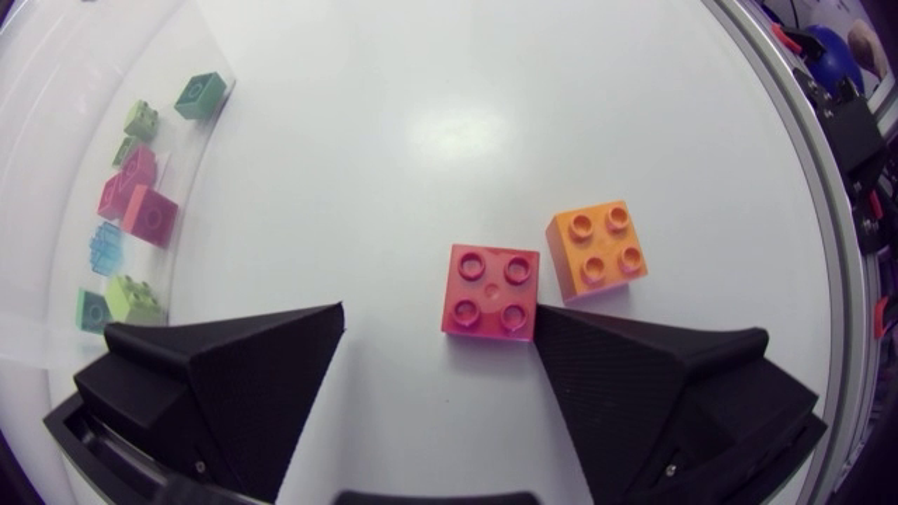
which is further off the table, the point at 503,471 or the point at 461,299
The point at 461,299

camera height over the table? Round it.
13 cm

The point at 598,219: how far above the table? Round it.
2 cm

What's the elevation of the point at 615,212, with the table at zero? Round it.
2 cm

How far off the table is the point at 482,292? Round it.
2 cm

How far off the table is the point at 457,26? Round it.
0 cm

